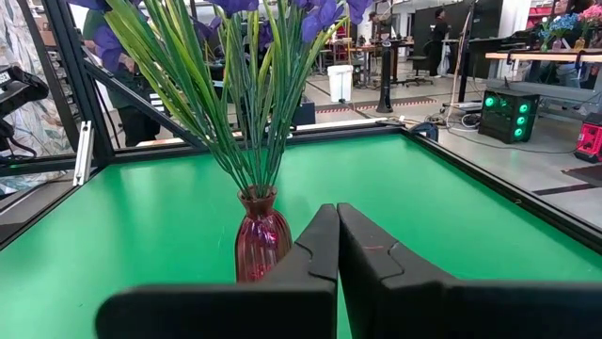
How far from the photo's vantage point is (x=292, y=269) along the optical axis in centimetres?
6.2

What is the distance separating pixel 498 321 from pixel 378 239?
0.041m

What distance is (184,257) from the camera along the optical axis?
0.370m

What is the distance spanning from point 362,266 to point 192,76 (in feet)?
0.572

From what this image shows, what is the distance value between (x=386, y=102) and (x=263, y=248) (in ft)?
15.488

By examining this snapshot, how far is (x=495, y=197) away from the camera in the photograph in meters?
0.464

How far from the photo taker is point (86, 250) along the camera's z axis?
391 millimetres

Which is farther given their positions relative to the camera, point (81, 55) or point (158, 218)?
point (81, 55)

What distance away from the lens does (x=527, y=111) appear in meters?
2.922

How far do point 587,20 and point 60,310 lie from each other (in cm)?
390.8

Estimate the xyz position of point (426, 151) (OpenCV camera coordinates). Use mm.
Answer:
(280, -40, 673)

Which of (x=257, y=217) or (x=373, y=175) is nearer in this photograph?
(x=257, y=217)

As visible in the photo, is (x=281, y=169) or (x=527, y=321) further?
(x=281, y=169)

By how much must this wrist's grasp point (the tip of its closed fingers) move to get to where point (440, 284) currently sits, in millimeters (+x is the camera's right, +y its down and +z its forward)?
(7, -4, -71)

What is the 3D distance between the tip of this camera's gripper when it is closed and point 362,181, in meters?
0.450

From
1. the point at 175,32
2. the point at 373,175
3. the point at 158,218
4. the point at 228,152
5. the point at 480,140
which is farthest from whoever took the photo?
the point at 480,140

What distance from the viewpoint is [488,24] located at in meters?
3.499

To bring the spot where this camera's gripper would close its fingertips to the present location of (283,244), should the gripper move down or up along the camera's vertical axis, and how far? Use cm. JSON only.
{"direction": "down", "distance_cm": 5.1}

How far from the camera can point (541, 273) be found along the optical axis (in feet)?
1.021

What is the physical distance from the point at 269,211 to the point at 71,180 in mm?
587

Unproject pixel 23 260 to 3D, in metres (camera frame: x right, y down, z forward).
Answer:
(-0.348, 0.115, 0.381)

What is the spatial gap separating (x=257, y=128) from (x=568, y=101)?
3.498 m

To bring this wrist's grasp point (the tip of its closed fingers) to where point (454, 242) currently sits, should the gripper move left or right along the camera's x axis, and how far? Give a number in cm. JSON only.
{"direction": "right", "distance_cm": 17.8}

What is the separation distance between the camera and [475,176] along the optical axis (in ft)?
1.724

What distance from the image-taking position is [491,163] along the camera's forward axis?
2643 millimetres

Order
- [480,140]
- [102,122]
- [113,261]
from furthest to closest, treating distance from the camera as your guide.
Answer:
[480,140]
[102,122]
[113,261]

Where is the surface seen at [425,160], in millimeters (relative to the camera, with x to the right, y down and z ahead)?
(257, -17, 622)
